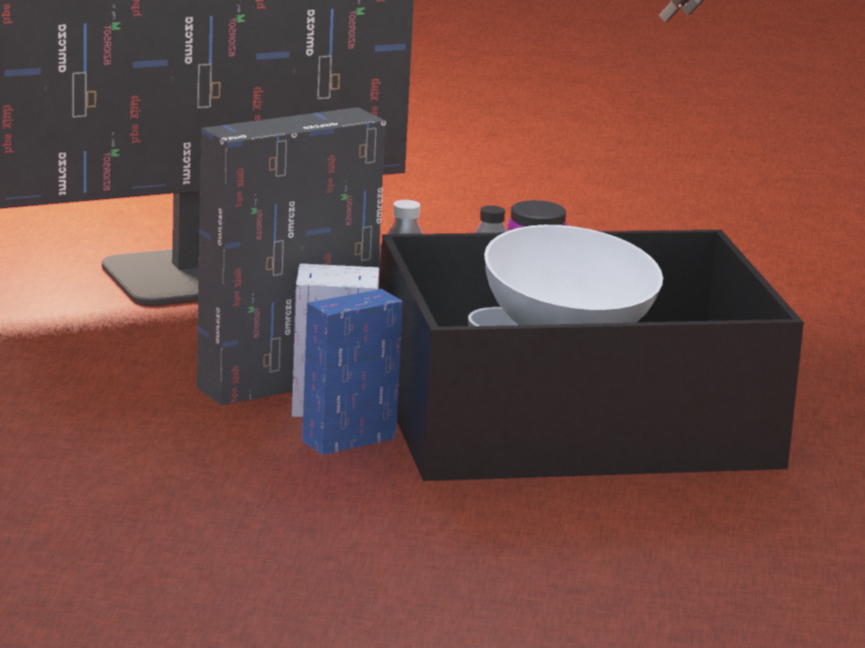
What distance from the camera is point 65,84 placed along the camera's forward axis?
3.057 meters

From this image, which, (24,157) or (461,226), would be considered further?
(461,226)

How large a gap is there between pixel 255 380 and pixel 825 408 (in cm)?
65.1

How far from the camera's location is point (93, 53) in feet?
10.033

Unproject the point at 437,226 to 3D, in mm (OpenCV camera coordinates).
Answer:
(7, -132, 3457)

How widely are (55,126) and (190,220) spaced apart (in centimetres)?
22.6

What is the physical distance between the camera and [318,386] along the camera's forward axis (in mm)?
2711

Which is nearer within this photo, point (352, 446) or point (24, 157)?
point (352, 446)

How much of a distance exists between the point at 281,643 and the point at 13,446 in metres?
0.511

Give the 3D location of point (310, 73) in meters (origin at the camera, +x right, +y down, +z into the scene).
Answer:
(-0.152, -0.312, 3.186)

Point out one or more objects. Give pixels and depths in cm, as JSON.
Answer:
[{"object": "bowl", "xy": [570, 276], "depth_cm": 288.6}, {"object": "box", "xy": [351, 371], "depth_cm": 271.4}]

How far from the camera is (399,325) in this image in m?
2.730

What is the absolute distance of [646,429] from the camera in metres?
2.707

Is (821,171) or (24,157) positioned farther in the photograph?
(821,171)

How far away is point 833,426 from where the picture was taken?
2.875 metres

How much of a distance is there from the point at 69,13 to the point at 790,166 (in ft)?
4.064

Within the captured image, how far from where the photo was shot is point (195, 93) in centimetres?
313.1

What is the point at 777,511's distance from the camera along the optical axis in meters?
2.654
